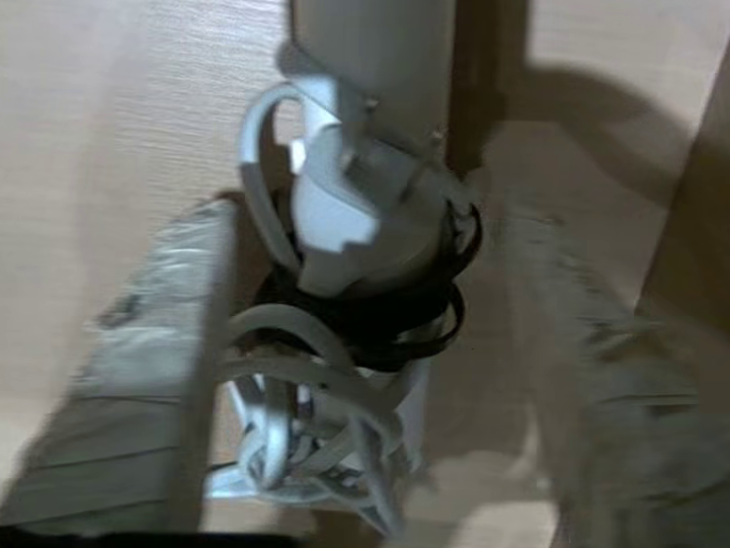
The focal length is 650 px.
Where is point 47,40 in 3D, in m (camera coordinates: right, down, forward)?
(-0.074, -0.054, 0.144)

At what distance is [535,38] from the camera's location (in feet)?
0.503

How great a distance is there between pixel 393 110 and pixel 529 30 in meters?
0.051

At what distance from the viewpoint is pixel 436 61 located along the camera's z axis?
12.4 cm

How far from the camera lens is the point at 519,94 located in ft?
0.524

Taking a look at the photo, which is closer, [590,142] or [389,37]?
[389,37]

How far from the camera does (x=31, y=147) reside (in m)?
0.154

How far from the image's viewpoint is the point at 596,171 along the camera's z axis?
0.557ft

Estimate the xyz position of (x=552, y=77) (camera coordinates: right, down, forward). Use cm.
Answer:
(4.4, -4.7, 15.8)

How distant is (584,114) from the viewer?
16.2cm

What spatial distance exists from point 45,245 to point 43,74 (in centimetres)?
4.4

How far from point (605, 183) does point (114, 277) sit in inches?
5.17

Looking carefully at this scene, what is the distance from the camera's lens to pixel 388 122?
0.124 m

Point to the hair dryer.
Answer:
(372,27)

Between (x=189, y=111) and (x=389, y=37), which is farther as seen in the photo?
(x=189, y=111)

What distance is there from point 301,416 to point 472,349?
0.062 m

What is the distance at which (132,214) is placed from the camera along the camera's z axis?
16.5cm
